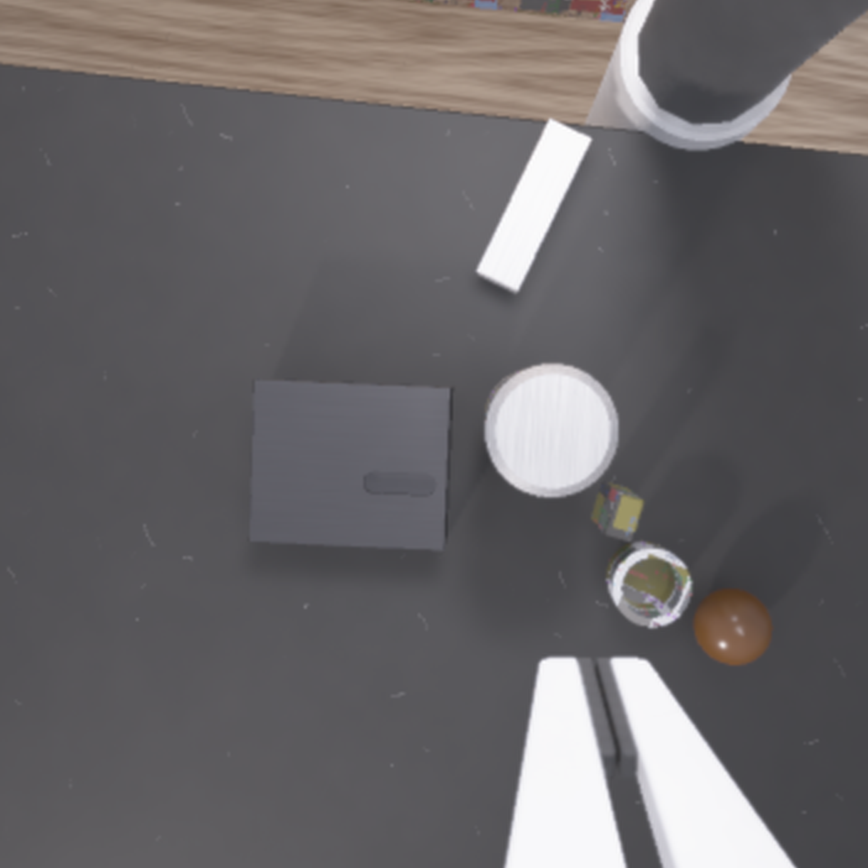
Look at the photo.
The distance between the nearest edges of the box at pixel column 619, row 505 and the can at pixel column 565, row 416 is 2.5 centimeters.
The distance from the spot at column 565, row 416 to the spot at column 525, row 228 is 15.1 centimeters.
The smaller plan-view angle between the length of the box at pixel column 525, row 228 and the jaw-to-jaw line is 64 deg.
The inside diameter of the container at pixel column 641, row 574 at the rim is 3.2 centimeters.
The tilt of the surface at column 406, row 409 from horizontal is 0 deg.
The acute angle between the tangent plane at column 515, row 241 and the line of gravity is 90 deg.
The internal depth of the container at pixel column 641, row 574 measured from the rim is 2.7 centimeters.
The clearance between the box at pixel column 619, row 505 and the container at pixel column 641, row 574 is 1.1 centimeters.
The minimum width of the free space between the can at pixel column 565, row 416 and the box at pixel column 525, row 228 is 4.2 centimeters.
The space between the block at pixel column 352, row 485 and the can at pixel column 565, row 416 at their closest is 1.8 centimeters.
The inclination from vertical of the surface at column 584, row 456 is 89 deg.
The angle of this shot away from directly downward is 5 deg.
